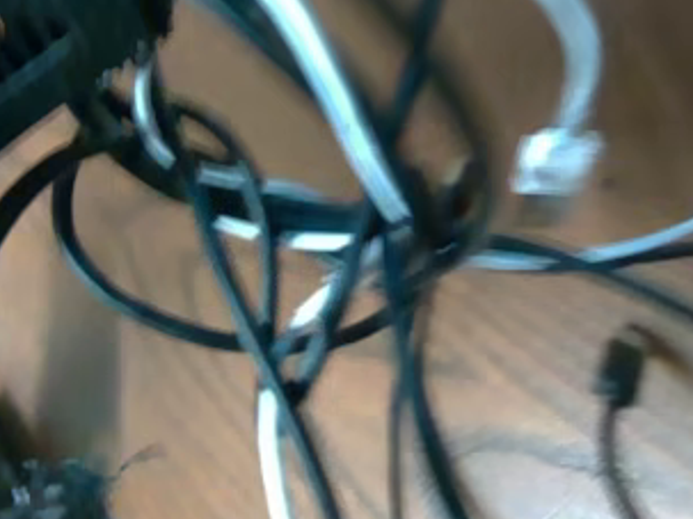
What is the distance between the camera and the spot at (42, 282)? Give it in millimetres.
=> 559mm
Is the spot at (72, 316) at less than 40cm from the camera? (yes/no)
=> no
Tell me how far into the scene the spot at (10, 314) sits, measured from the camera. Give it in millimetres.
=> 580mm
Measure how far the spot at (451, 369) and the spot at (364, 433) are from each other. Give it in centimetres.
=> 5.2cm
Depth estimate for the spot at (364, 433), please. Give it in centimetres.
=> 33.3cm
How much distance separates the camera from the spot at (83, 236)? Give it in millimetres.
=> 539mm
